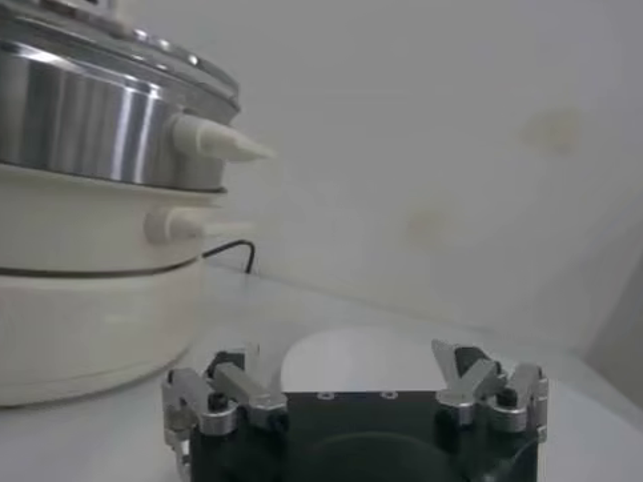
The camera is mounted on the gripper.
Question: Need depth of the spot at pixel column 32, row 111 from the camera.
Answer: Around 234 mm.

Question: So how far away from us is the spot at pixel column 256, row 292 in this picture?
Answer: 632 mm from the camera.

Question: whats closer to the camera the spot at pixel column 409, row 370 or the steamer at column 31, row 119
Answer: Should be the steamer at column 31, row 119.

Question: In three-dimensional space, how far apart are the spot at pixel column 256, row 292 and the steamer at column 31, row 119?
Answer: I get 424 mm.

